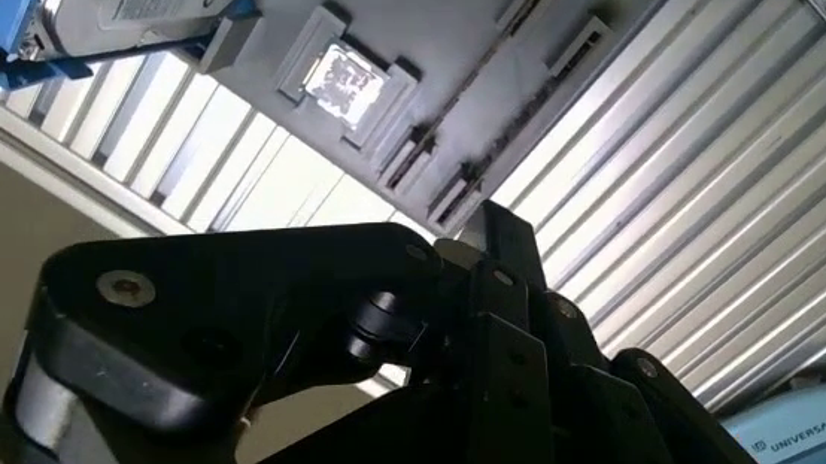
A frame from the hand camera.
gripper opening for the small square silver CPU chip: 3.6cm
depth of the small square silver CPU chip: 31.9cm
